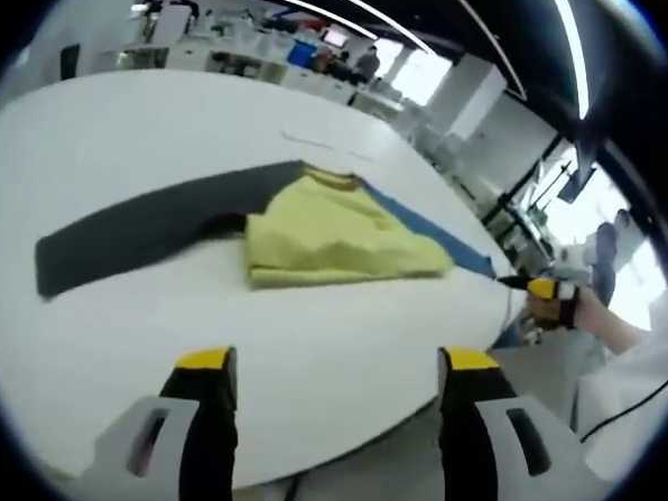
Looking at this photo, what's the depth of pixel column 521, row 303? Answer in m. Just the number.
0.547
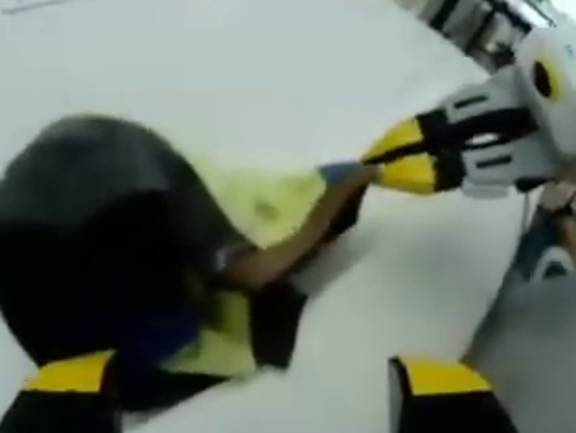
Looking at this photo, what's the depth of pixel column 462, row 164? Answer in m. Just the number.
0.236
